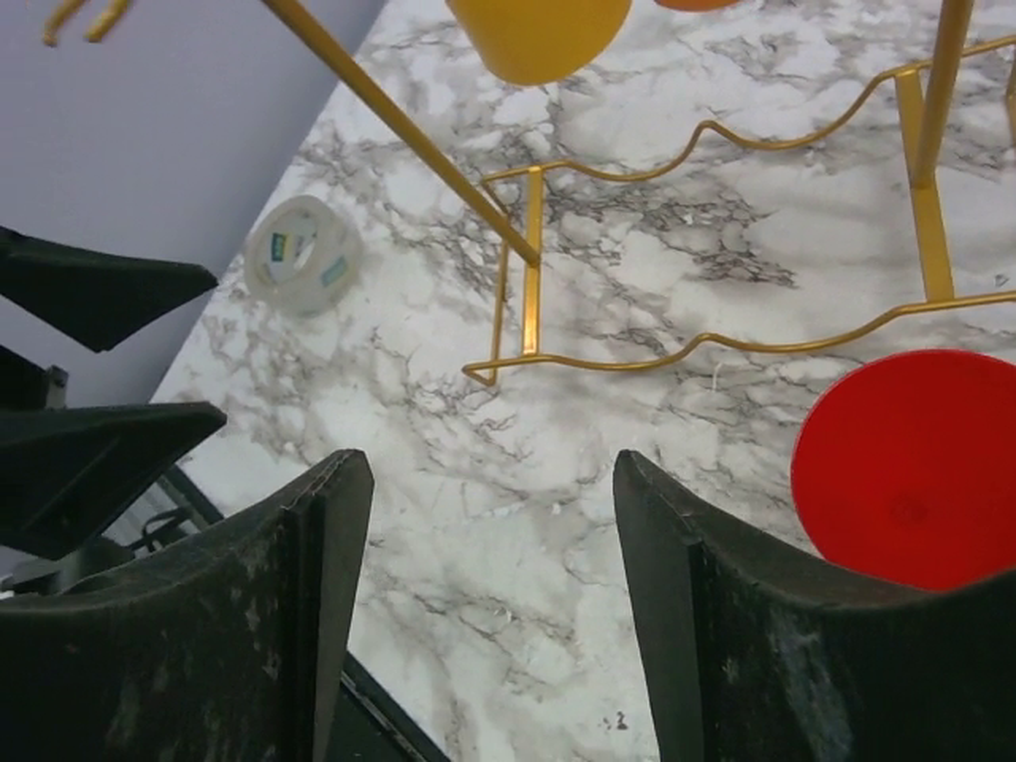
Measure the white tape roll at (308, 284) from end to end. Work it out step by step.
Actual size ≈ 10.3 cm
Edges: (271, 303), (332, 210)
Size in the image = √((332 - 271)² + (303 - 210)²) = 111 px
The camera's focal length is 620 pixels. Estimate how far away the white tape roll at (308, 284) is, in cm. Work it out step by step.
Distance = focal length · actual size / size in the image = 620 · 10.3 / 111 = 57.5 cm
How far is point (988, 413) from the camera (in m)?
0.21
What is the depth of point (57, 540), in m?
0.24
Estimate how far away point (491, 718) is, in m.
0.40
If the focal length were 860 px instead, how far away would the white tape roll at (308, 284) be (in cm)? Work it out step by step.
Distance = focal length · actual size / size in the image = 860 · 10.3 / 111 = 79.8 cm
